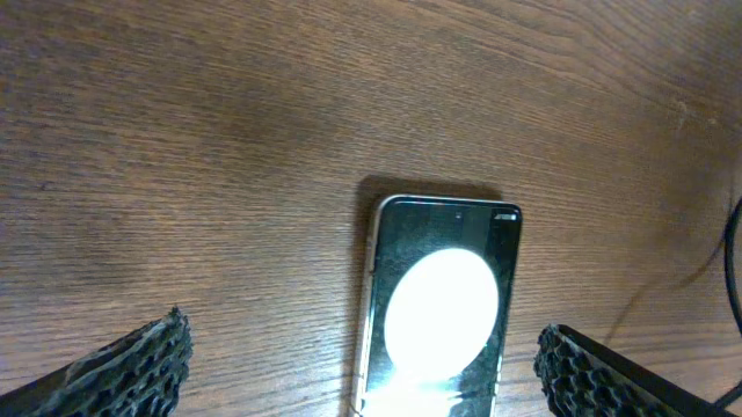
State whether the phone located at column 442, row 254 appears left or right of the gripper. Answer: I'd say right.
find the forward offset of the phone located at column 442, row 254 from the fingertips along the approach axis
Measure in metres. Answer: I'd say 0.055 metres.
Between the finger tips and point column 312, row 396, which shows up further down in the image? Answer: Point column 312, row 396 is further down in the image.
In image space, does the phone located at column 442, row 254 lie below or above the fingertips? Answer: The phone located at column 442, row 254 appears above the fingertips in the picture.
